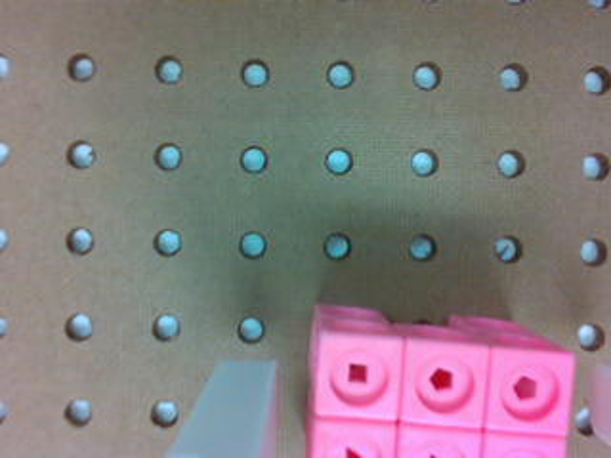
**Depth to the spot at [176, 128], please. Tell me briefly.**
Looking through the camera, the spot at [176, 128] is about 16.8 cm away.

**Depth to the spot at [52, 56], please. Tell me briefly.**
Looking through the camera, the spot at [52, 56] is about 16.7 cm away.

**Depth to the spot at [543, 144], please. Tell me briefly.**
Looking through the camera, the spot at [543, 144] is about 17.0 cm away.

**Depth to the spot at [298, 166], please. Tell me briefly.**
Looking through the camera, the spot at [298, 166] is about 16.9 cm away.

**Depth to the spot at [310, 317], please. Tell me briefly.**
Looking through the camera, the spot at [310, 317] is about 17.0 cm away.

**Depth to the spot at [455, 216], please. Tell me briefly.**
Looking through the camera, the spot at [455, 216] is about 17.0 cm away.

